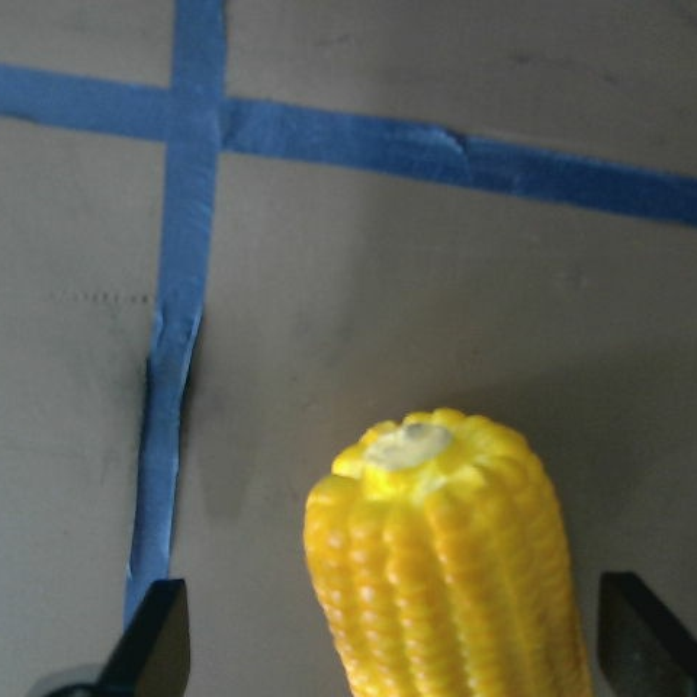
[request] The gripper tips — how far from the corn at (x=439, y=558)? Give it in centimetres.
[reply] Close to 5.2 cm.
